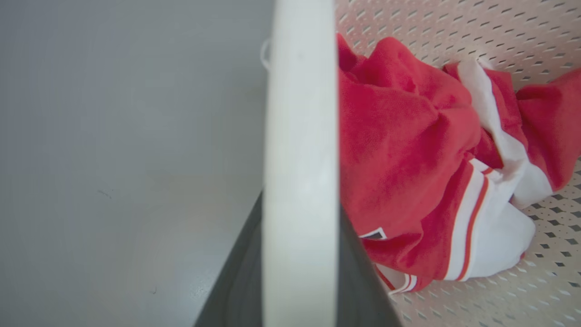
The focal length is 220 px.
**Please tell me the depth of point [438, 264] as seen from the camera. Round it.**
0.14 m

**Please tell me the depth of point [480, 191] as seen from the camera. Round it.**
0.14 m

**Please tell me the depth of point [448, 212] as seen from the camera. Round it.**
0.14 m

